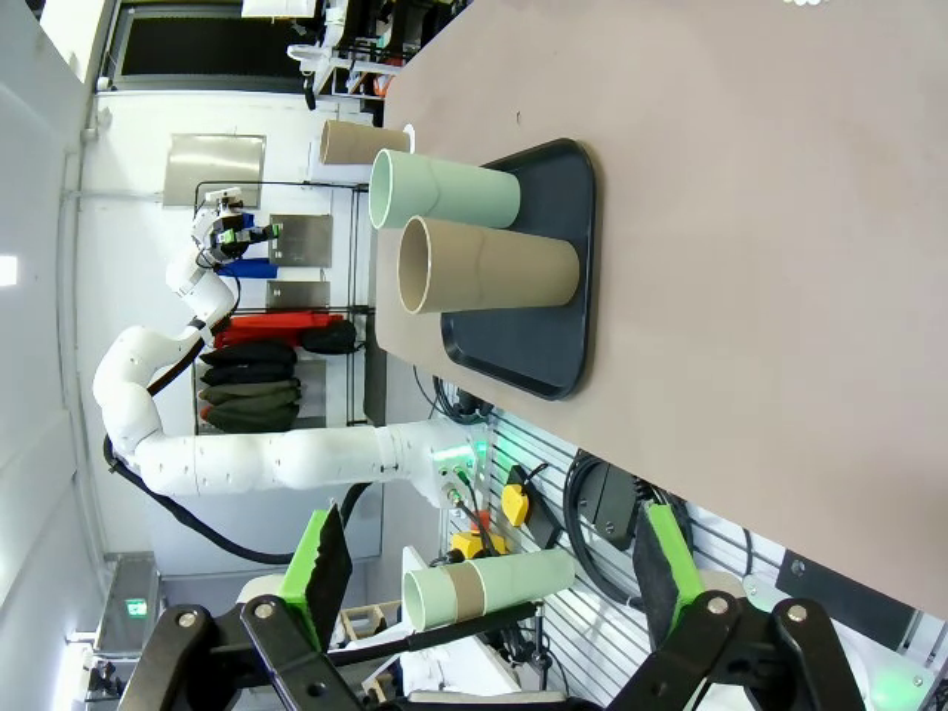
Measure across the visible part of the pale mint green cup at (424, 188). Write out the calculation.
Actual size ≈ 17.1 cm
Opposite edges: (369, 188), (519, 188)
Size in the image = 519 − 369 = 150 px
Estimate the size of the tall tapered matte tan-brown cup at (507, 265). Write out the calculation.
Actual size ≈ 17.0 cm
Opposite edges: (399, 265), (578, 265)
Size in the image = 578 − 399 = 179 px
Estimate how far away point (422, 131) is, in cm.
86.4
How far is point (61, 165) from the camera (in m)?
2.984
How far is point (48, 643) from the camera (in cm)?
221.8
